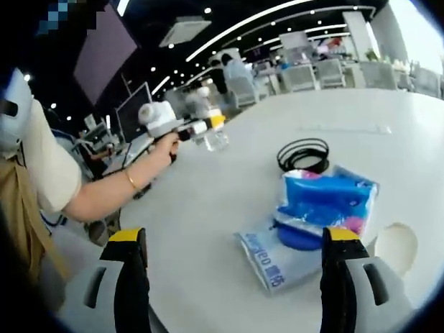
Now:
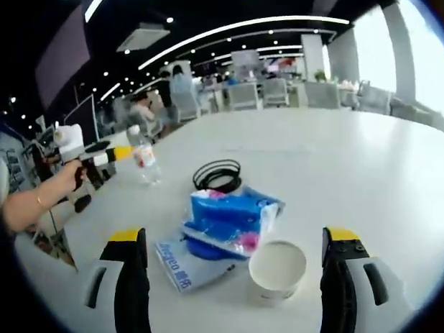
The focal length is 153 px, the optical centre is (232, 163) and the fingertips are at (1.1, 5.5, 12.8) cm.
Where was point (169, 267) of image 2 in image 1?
[258, 261]
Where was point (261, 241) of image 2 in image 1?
[367, 226]
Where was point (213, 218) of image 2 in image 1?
[311, 201]
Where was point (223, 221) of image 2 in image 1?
[322, 204]
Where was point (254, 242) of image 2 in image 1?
[357, 228]
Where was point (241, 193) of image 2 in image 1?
[334, 174]
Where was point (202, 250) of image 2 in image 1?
[296, 239]
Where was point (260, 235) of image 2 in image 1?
[366, 219]
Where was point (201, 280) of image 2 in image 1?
[296, 276]
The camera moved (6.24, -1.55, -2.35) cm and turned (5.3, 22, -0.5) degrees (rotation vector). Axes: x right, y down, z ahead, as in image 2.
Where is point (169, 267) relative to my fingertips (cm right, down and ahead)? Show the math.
In image 1: (258, 261)
Lens distortion: too large to triangulate
Estimated depth ≈ 16.7 cm
Right of the camera ≈ -9.1 cm
Down from the camera ≈ 14.8 cm
From the fingertips = (right, down, depth) − fingertips = (-9.1, 14.8, 16.7) − (1.1, 5.5, 12.8) = (-10.2, 9.3, 3.9) cm
Would the fingertips close on that exact spot? no
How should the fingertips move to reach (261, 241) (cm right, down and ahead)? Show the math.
In image 1: (367, 226)
Lens distortion: too large to triangulate
Estimated depth ≈ 19.8 cm
Right of the camera ≈ 4.1 cm
Down from the camera ≈ 11.3 cm
From the fingertips = (right, down, depth) − fingertips = (4.1, 11.3, 19.8) − (1.1, 5.5, 12.8) = (3.0, 5.8, 7.0) cm
Would the fingertips close on that exact spot? no
